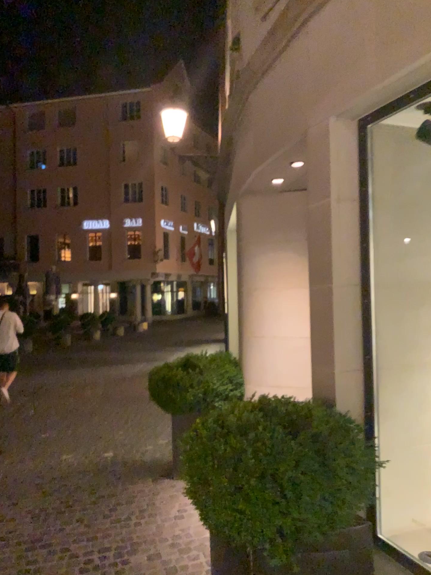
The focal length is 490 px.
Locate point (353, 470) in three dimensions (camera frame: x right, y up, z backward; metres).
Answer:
(0.62, -0.81, -2.18)

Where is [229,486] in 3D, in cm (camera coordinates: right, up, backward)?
(6, -86, -211)

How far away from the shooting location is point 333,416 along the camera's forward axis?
2326 mm

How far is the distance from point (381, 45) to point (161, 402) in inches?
139

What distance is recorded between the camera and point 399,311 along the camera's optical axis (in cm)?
279

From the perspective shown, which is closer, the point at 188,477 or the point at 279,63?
the point at 188,477

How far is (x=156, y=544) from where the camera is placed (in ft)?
11.1

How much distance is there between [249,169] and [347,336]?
5.68 ft

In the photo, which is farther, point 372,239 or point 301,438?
point 372,239

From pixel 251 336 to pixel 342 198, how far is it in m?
2.19

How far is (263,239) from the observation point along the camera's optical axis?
15.0 feet

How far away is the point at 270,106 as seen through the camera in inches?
129

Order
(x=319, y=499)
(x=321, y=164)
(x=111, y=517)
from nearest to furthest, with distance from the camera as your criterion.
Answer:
(x=319, y=499), (x=321, y=164), (x=111, y=517)

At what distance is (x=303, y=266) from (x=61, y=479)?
3.01 meters

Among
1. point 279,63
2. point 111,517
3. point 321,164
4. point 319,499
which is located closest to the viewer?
point 319,499

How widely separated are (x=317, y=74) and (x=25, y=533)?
3.66 meters

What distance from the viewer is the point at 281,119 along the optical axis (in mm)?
3119

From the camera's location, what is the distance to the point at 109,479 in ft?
15.0

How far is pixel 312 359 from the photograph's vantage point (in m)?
2.60

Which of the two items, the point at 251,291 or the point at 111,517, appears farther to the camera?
the point at 251,291

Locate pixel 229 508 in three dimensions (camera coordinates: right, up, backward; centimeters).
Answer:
(6, -94, -207)

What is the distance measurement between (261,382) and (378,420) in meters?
1.87

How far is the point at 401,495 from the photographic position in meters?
2.77
